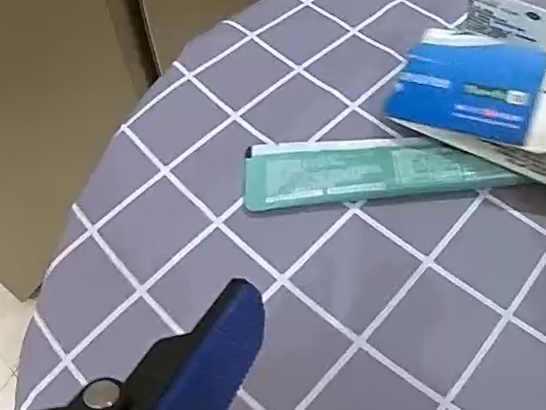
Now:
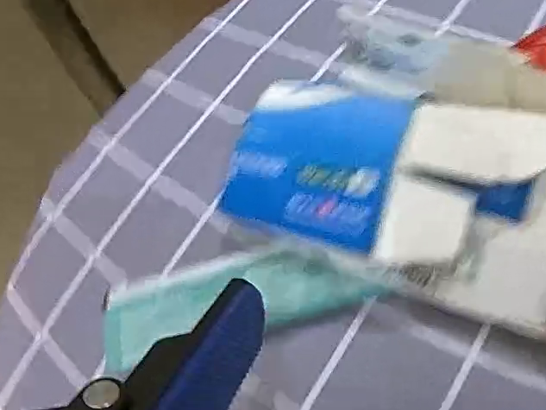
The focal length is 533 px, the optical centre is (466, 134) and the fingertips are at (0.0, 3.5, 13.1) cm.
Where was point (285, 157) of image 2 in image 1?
[454, 74]
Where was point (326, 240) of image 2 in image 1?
[486, 132]
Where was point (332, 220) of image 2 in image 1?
[495, 119]
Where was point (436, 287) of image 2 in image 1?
out of view
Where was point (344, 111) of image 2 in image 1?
[498, 52]
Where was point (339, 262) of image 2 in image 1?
[486, 152]
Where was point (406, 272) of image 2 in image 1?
[536, 162]
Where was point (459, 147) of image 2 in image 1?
out of view
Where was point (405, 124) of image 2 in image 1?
[545, 66]
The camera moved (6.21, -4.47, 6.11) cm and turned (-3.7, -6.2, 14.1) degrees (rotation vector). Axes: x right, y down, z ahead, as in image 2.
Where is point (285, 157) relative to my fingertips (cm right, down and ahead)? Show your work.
Match in image 1: (454, 74)
Lens distortion: small
With the camera's turn undone = (454, 74) rotated by (3.7, 6.2, -14.1) degrees = (493, 37)
Disparity in x = 493 - 285 = 208 px
Pixels from centre = 493 - 466 = 27 px
Depth = (focal length · move right - pixels from centre · move ahead) / disparity = (533 · 6.21 - 27 · 6.11) / 208 = (3309.93 - 164.97) / 208 = 3144.96 / 208 = 15.1 cm
Right of the camera ≈ -5.3 cm
Down from the camera ≈ 0.7 cm
Offset = (right, down, depth) - fingertips = (-5.3, 0.7, 15.1) - (0.0, 3.5, 13.1) = (-5.3, -2.8, 2.0) cm
Would the fingertips close on that exact spot? no
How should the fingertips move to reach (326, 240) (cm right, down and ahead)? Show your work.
Match in image 1: (486, 132)
Lens distortion: small
With the camera's turn undone = (486, 132) rotated by (3.7, 6.2, -14.1) degrees = (538, 86)
Disparity in x = 538 - 326 = 212 px
Pixels from centre = 538 - 466 = 72 px
Depth = (focal length · move right - pixels from centre · move ahead) / disparity = (533 · 6.21 - 72 · 6.11) / 212 = (3309.93 - 439.92) / 212 = 2870.01 / 212 = 13.5 cm
Right of the camera ≈ -3.7 cm
Down from the camera ≈ 2.8 cm
Offset = (right, down, depth) - fingertips = (-3.7, 2.8, 13.5) - (0.0, 3.5, 13.1) = (-3.7, -0.7, 0.4) cm
Would the fingertips close on that exact spot? maybe
